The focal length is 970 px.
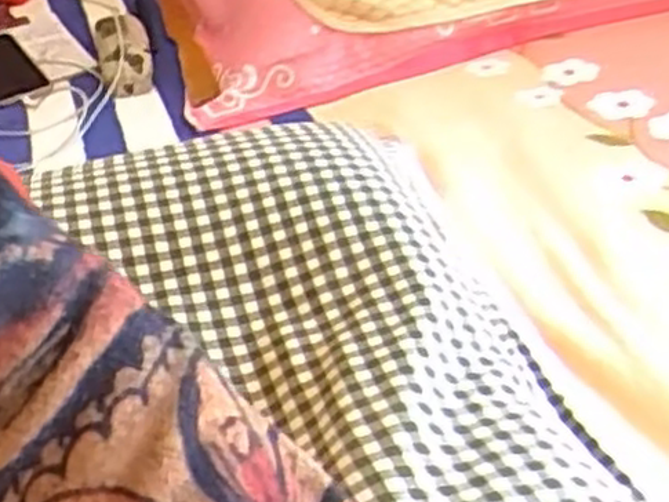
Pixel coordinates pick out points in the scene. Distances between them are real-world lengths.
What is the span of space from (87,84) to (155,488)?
86.2cm

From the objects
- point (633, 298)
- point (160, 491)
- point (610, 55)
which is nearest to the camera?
point (160, 491)

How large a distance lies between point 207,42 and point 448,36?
0.266 m

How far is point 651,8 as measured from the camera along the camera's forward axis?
103.7 cm

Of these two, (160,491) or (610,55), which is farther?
(610,55)

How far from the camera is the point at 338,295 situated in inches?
19.80

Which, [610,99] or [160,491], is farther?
[610,99]

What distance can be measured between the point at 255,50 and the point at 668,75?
0.402 m

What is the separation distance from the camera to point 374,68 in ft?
3.161

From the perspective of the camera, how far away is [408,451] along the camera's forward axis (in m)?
0.390

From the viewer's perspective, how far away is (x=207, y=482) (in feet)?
0.697

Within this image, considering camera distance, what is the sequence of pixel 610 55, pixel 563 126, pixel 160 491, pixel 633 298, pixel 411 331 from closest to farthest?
pixel 160 491 → pixel 411 331 → pixel 633 298 → pixel 563 126 → pixel 610 55

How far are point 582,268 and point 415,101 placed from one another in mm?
306

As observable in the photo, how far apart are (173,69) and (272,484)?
85.2 cm

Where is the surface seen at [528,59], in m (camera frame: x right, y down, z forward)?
(0.193, -0.191, 0.988)

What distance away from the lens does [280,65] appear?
0.951m

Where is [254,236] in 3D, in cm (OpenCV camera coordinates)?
(-4.4, -0.8, 53.1)

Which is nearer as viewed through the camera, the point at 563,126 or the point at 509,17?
the point at 563,126

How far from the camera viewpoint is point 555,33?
1017mm

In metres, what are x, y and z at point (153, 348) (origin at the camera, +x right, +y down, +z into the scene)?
(-0.041, 0.022, 0.216)

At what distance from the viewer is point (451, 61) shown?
3.257 ft

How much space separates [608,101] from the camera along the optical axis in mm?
905

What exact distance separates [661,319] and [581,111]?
29.7cm
